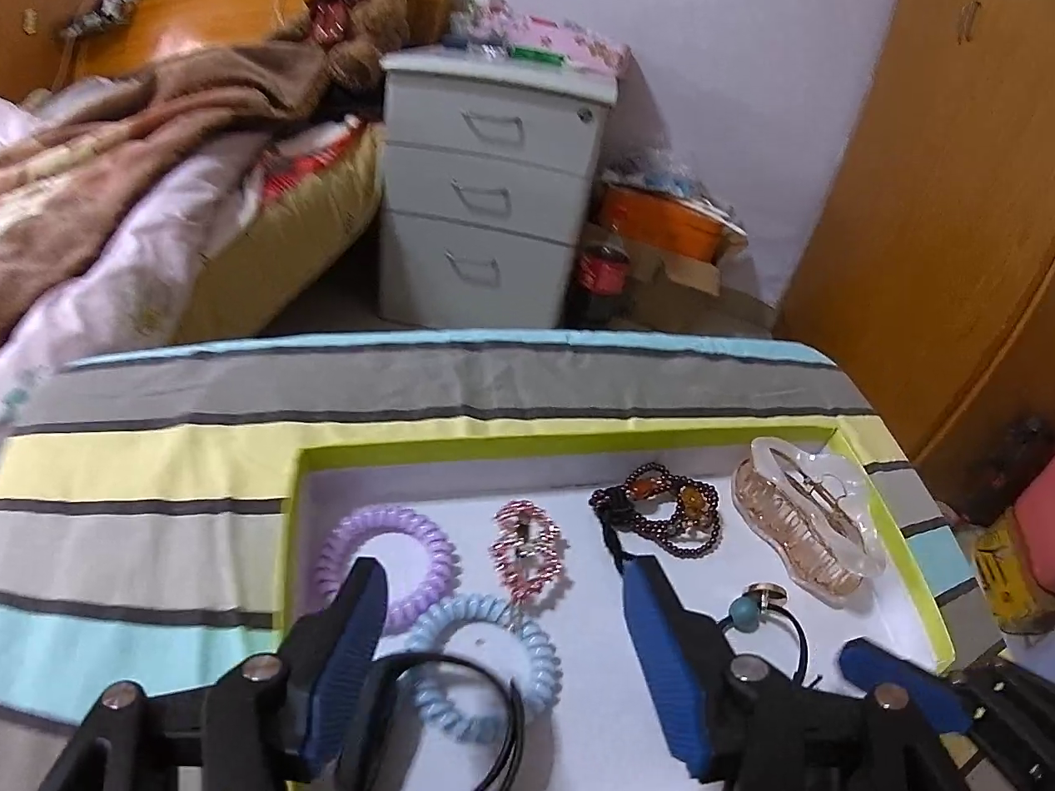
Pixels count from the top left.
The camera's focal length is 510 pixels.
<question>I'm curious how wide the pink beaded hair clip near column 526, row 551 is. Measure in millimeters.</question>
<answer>28 millimeters</answer>
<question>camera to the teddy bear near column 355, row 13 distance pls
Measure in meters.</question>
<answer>0.708 meters</answer>
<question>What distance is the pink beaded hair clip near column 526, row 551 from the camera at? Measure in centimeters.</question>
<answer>20.5 centimeters</answer>
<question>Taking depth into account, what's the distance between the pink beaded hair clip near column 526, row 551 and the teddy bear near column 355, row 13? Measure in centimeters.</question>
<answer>103.8 centimeters</answer>
